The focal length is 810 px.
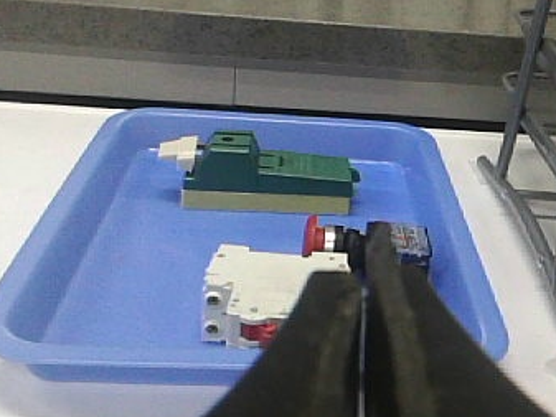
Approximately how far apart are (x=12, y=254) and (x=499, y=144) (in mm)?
421

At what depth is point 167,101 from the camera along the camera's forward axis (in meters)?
0.760

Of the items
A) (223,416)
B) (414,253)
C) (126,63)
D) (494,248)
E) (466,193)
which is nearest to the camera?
(223,416)

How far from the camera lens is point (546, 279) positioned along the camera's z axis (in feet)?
1.648

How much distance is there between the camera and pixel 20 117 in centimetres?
72.6

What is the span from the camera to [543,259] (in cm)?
51.1

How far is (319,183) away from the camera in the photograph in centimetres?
57.3

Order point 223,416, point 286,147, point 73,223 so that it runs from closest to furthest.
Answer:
point 223,416 < point 73,223 < point 286,147

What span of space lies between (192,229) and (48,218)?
0.308 ft

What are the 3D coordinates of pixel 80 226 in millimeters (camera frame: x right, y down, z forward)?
(-122, 10, 525)

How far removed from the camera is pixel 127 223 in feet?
1.830

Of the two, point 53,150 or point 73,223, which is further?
point 53,150

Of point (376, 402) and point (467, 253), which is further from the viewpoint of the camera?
point (467, 253)

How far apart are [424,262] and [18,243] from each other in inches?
10.10

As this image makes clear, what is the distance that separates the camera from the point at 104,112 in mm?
742

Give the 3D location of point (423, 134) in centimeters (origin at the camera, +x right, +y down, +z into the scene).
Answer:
(11.9, -6.0, 65.4)

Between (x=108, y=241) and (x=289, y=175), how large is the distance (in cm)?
12.8

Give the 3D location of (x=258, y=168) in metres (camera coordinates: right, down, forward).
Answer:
(-0.014, -0.028, 0.569)

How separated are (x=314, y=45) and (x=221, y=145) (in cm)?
19.5

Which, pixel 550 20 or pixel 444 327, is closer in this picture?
pixel 444 327

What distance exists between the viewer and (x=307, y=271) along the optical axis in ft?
1.466

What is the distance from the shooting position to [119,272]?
50.4 centimetres

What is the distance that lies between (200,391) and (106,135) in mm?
273
